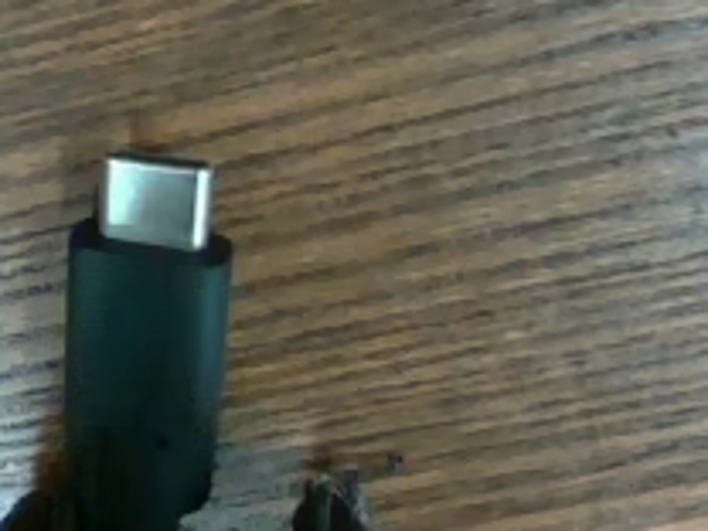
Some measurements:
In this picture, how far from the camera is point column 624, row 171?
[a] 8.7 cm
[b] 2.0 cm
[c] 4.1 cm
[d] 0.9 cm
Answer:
[a]
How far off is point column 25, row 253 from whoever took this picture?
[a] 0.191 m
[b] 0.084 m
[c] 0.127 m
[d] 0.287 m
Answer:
[b]
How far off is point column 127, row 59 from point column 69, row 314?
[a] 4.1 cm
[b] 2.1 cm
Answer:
[b]
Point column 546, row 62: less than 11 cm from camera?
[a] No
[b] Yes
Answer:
[b]
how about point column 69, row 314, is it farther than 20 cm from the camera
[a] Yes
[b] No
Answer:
[b]
